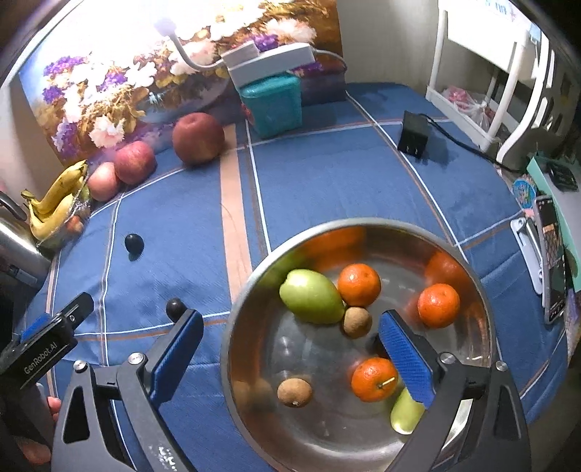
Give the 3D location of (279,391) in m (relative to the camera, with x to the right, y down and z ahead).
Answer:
(-0.008, 0.109, 0.146)

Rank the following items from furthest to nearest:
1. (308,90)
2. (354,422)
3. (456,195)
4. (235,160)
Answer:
(308,90), (235,160), (456,195), (354,422)

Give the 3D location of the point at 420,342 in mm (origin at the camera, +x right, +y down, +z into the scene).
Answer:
(56, 40, 78)

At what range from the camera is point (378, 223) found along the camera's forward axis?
18.0cm

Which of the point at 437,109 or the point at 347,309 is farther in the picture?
the point at 437,109

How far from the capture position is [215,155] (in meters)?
0.281

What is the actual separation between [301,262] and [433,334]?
140 mm

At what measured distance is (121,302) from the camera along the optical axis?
0.695ft

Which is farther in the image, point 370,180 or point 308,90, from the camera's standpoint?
point 308,90

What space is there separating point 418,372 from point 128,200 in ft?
1.310

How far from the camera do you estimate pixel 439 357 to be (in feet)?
0.216

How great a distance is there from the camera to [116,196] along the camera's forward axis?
297mm

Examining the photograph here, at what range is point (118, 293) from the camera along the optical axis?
21.7cm

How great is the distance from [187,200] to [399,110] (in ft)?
1.255

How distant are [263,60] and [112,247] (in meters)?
0.330

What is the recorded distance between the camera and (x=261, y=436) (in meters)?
0.123

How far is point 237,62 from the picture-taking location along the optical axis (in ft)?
0.666
